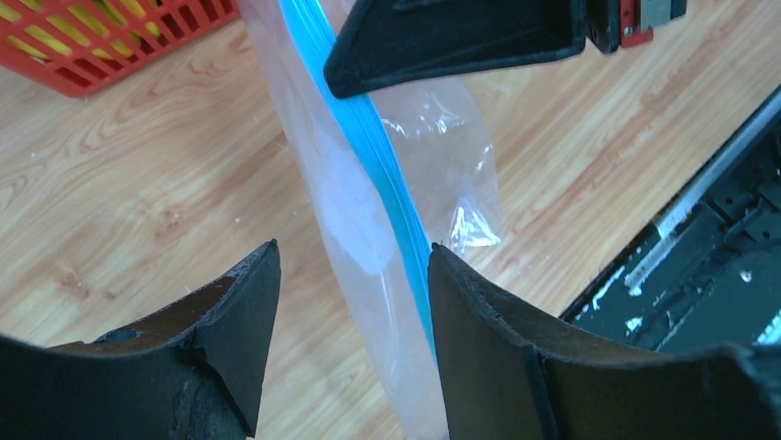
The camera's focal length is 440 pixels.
The teal zipper at x=313, y=36 appears at a camera distance of 15 centimeters.
From the hand's current position, the teal zipper at x=313, y=36 is to the left.
